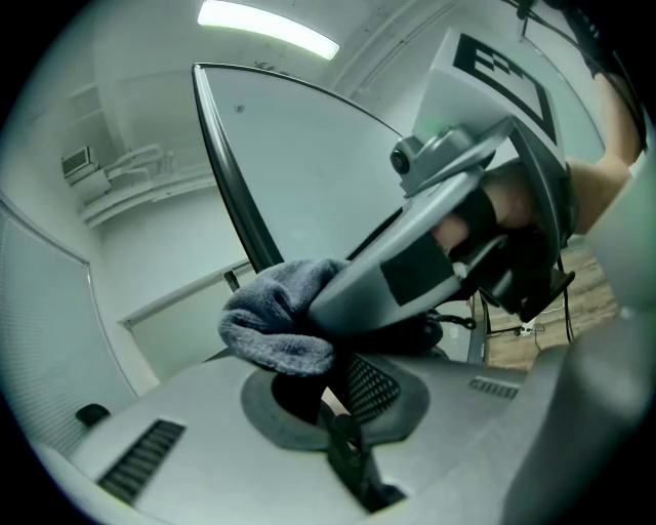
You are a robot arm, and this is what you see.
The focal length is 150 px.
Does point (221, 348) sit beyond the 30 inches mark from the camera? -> yes
